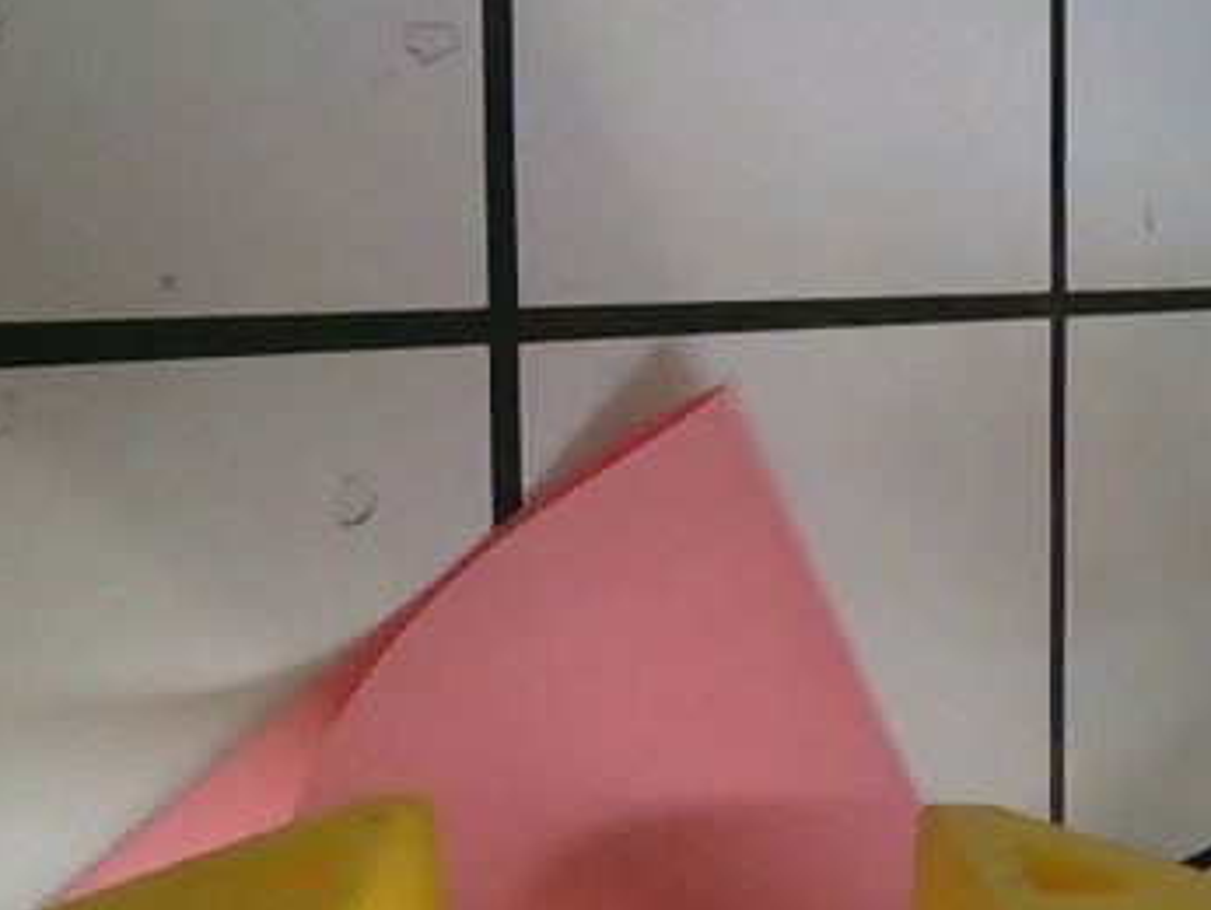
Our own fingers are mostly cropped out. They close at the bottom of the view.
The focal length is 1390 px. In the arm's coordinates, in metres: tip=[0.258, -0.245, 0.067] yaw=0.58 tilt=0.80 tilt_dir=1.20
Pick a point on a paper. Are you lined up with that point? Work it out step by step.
Paper: at (624, 705)
Going straight down, the gripper lands at: (298, 696)
Offset right in the image ≈ 0.041 m
Offset up in the image ≈ -0.007 m
Image right, in the arm's axes = (cos(yaw), sin(yaw)) = (cos(0.58), sin(0.58)) = (0.836, 0.548)
Image up, in the arm's axes = (-sin(yaw), cos(yaw)) = (-0.548, 0.836)
Move = offset right × image right + offset up × image up = 0.041 × (0.836, 0.548) + (-0.007) × (-0.548, 0.836) = (0.038, 0.017) m
Target = tip + move = (0.258, -0.245) + (0.038, 0.017) = (0.296, -0.228) m
Length of the move = √(0.038² + 0.017²) = 0.042 m
Lined up (within 0.02 m)? 0.042 ≥ 0.02, so no
